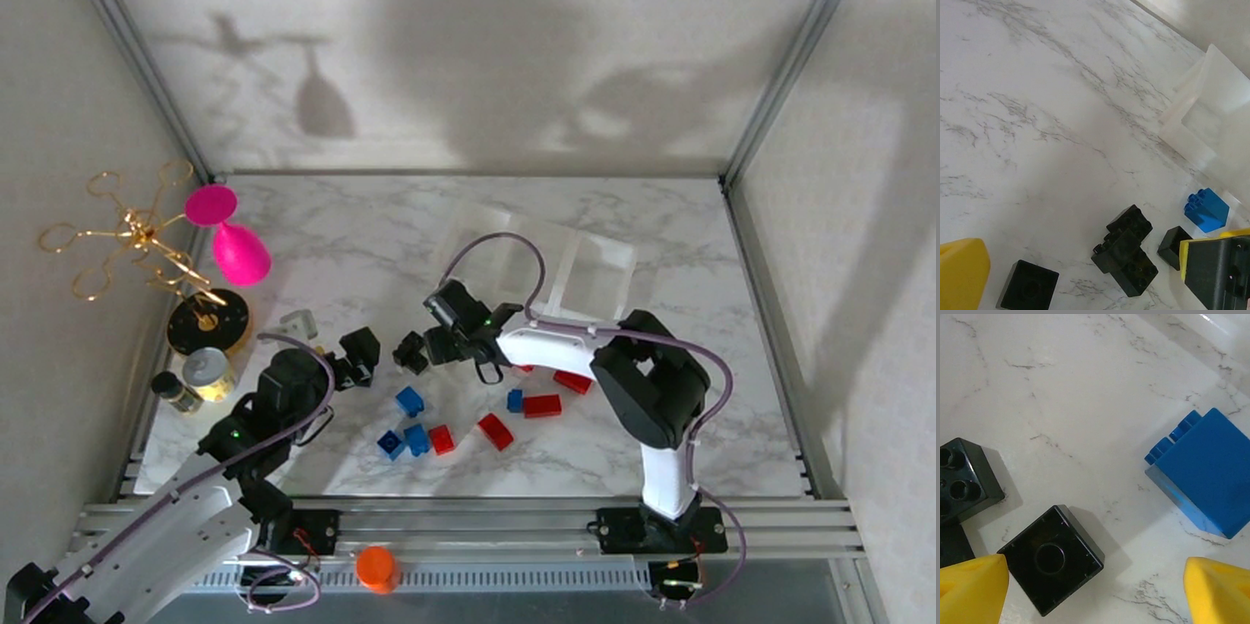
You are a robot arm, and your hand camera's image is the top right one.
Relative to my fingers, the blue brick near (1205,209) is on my right.
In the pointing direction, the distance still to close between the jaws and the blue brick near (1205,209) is 7.4 inches.
